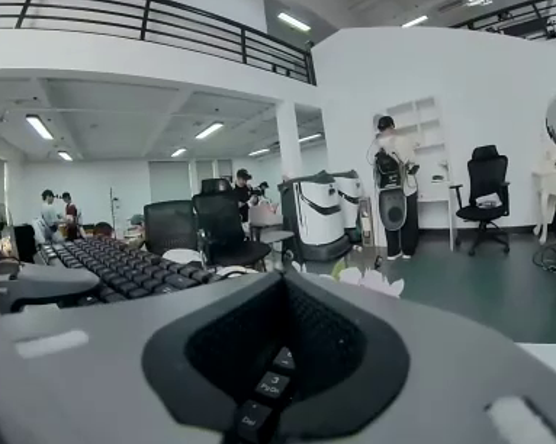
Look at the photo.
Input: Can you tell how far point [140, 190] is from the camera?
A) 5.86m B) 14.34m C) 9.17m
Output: A)
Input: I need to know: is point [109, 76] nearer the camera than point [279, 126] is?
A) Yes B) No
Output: A)
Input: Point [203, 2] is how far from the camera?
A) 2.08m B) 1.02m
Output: A)
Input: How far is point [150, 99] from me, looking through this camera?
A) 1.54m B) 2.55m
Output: B)
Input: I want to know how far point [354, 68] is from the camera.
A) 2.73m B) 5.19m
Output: A)
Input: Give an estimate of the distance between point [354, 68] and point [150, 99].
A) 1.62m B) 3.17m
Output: B)
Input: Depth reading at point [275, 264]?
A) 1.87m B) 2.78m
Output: B)
